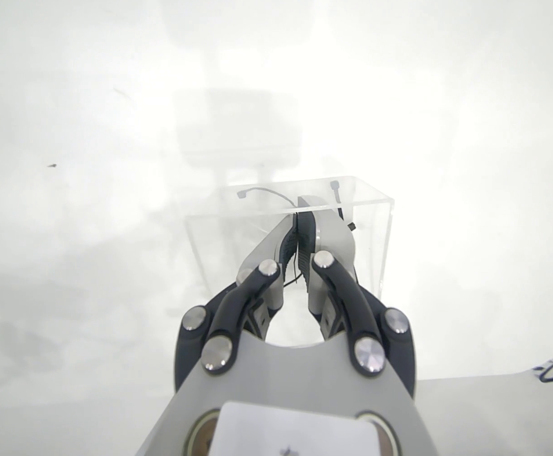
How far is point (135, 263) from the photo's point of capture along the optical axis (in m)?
0.15

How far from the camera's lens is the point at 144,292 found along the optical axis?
6.62 inches

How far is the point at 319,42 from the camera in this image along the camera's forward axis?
0.09 metres

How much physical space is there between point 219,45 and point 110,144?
3.07 inches

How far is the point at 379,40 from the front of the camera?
86mm

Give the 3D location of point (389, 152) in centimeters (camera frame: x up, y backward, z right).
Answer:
(4.6, -11.2, 7.0)

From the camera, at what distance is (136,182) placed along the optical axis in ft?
0.41

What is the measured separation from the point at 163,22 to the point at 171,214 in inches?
3.82

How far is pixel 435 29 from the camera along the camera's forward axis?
0.08 meters

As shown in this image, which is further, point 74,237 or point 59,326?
point 59,326

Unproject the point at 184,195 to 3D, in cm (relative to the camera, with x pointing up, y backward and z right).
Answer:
(2.1, -12.9, -5.6)

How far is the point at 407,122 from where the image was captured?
104mm

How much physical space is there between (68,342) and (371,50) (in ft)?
0.99

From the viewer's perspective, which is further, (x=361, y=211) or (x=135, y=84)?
(x=361, y=211)

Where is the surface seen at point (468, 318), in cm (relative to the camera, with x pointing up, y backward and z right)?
(-8.6, -18.3, 18.5)

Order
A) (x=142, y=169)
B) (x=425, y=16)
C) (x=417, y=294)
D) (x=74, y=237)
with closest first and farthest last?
(x=425, y=16)
(x=142, y=169)
(x=74, y=237)
(x=417, y=294)

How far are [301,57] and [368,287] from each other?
0.17 m

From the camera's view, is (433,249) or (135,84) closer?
(135,84)

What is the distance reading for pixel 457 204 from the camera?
127 millimetres

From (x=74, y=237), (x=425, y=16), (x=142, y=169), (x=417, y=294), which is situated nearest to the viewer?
(x=425, y=16)

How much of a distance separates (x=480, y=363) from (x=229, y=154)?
335mm

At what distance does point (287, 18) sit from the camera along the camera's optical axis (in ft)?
0.28

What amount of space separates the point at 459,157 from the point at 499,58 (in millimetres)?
51
